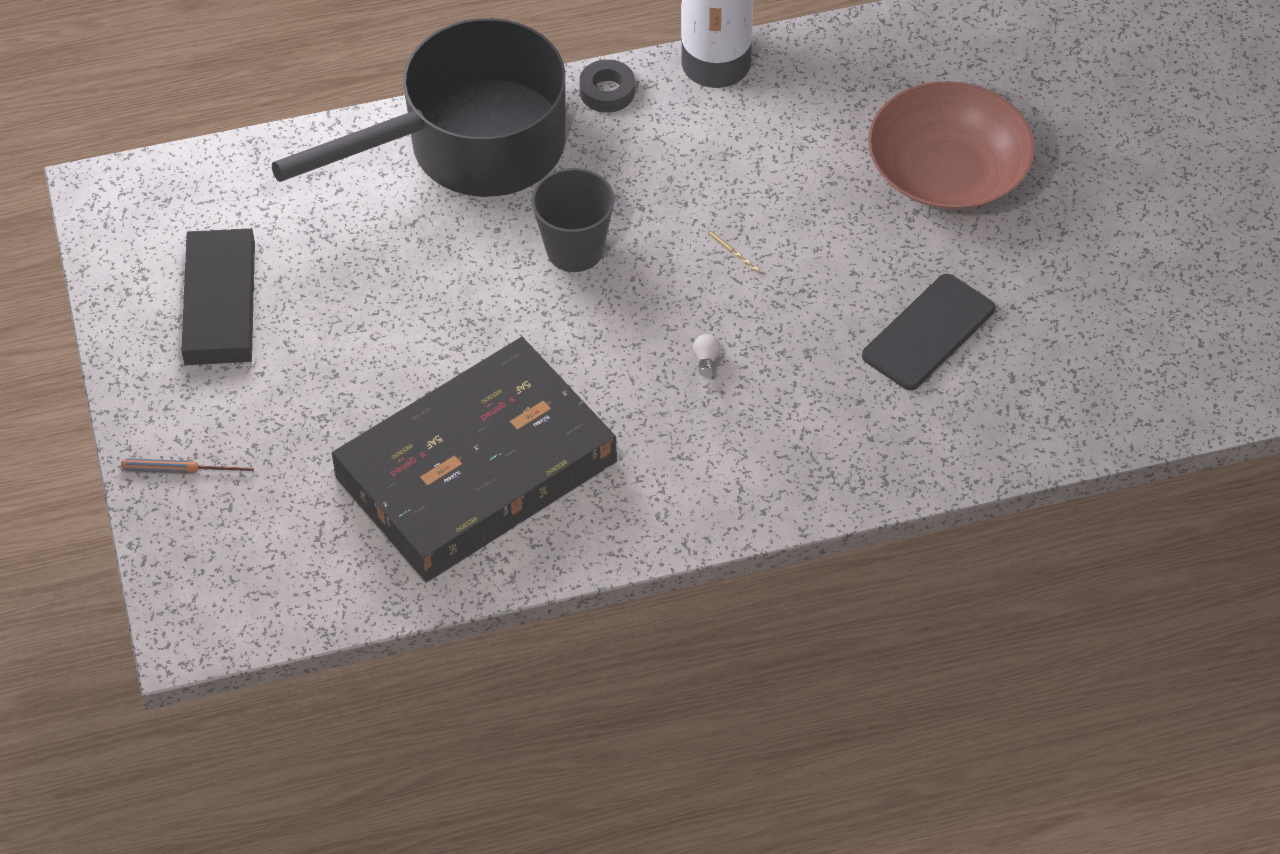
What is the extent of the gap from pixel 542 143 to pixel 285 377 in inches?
14.53

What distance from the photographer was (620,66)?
3.08 meters

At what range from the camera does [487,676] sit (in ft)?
11.07

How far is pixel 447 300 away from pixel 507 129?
9.26 inches

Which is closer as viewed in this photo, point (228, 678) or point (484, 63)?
point (228, 678)

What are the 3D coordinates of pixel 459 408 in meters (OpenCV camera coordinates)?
(-0.177, -0.018, 2.785)

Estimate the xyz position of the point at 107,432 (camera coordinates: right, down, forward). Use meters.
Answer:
(-0.530, 0.005, 2.827)

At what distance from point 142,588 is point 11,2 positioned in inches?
61.09

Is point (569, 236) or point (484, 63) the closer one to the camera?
point (569, 236)

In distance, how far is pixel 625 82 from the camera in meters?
3.07

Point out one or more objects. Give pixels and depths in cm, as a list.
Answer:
- box (218, 297): 289.3 cm
- screwdriver (171, 466): 279.0 cm

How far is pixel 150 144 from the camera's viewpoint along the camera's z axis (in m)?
3.86

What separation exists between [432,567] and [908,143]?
0.73 m

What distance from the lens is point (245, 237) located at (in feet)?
9.64

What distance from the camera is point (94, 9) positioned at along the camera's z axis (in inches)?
157.66

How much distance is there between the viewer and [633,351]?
9.451 feet

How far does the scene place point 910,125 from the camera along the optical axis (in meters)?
3.03
